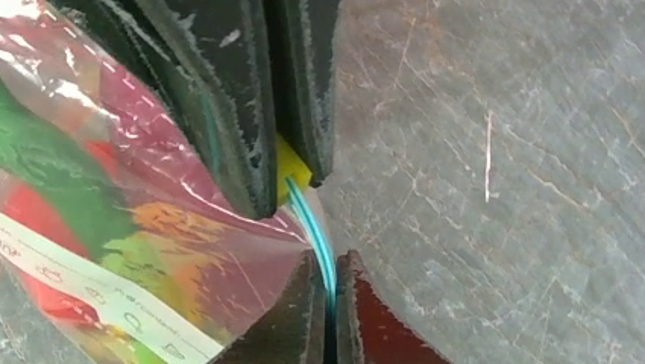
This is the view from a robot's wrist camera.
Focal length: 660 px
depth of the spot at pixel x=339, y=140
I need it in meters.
I'd say 0.437 meters.
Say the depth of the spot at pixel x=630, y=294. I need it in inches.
Estimated at 19.1 inches.
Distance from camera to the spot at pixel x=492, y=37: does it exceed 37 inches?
No
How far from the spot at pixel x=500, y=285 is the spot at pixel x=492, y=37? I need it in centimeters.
Approximately 18.9 centimeters.
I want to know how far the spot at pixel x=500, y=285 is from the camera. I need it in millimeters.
451 millimeters or so.
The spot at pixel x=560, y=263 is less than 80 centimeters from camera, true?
Yes
